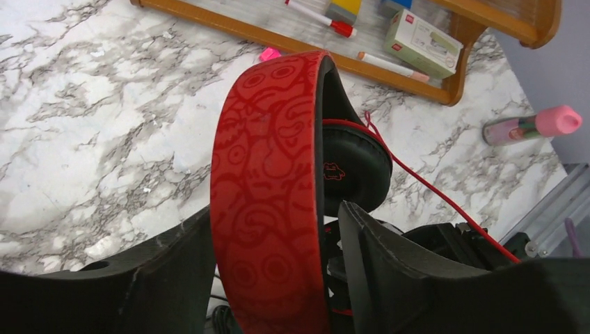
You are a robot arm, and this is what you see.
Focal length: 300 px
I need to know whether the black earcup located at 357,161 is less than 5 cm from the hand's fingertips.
No

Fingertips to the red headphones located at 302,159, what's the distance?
2.4 in

